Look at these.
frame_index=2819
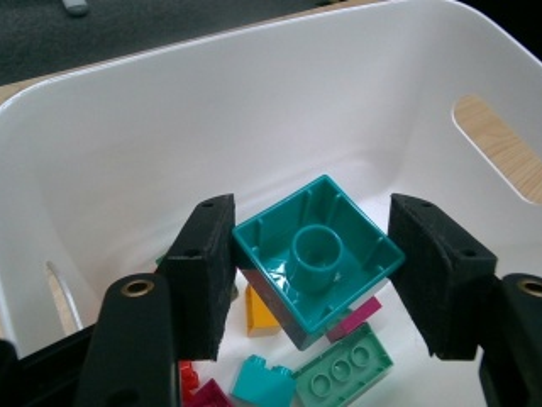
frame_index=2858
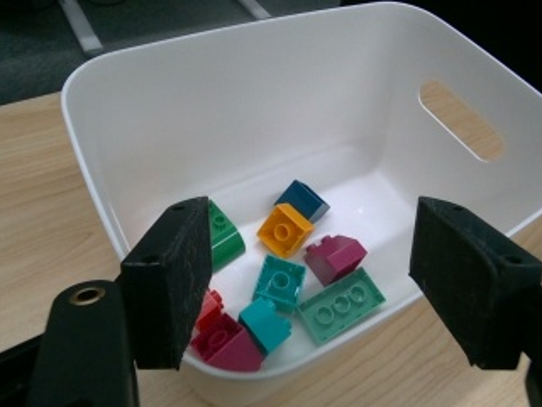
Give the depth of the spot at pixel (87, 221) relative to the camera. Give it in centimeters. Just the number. 29.9
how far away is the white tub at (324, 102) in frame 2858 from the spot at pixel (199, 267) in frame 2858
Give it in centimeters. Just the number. 26.0
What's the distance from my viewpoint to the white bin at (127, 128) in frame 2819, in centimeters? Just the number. 17.2
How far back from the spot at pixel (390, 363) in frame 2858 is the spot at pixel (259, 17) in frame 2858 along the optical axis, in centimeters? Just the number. 137.7
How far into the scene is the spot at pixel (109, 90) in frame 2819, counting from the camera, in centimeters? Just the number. 15.1
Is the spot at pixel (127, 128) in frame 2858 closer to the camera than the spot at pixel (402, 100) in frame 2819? yes
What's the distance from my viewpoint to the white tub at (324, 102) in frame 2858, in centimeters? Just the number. 31.9
